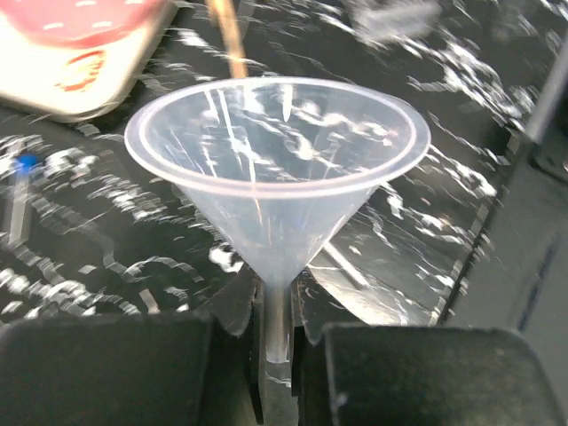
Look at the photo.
Query: How far is pixel <155, 16> from where the picture was taken? A rough figure will do.
Result: Pixel <155, 16> lies at roughly 15in from the camera.
Query: Quick one: pixel <158, 352> or pixel <94, 257>, which is farther out from the camera?
Result: Comparing pixel <94, 257> with pixel <158, 352>, the object at greater depth is pixel <94, 257>.
Query: Pixel <363, 61> — depth? A rough figure will do.
Result: The range from the camera to pixel <363, 61> is 15in.
